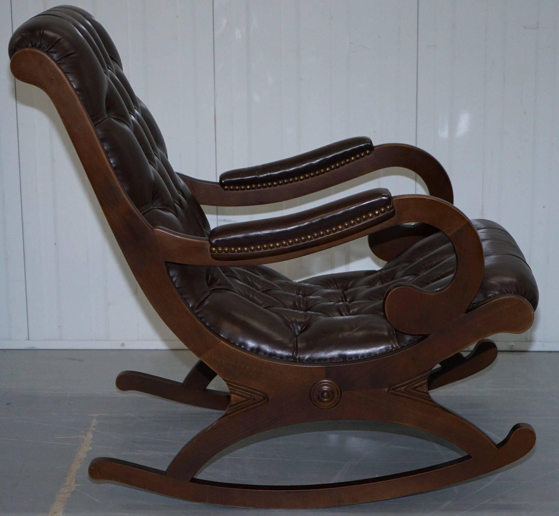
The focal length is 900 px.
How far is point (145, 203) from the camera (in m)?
1.71
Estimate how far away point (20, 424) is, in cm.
216.3
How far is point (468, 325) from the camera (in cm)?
167.5
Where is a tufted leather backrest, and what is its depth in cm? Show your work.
Position in the image: (114, 114)
Edges: (47, 11), (195, 235)
Apparent size = √((195 - 47)² + (235 - 11)²) = 268 px
Actual size ≈ 50.8 cm
Depth = focal length × actual size / apparent size = 900 × 50.8 / 268 = 170.6 cm
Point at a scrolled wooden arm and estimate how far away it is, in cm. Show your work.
Position in the image: (400, 296)
Edges: (158, 243), (482, 269)
Apparent size = √((482 - 158)² + (269 - 243)²) = 325 px
Actual size ≈ 59.3 cm
Depth = focal length × actual size / apparent size = 900 × 59.3 / 325 = 164.2 cm
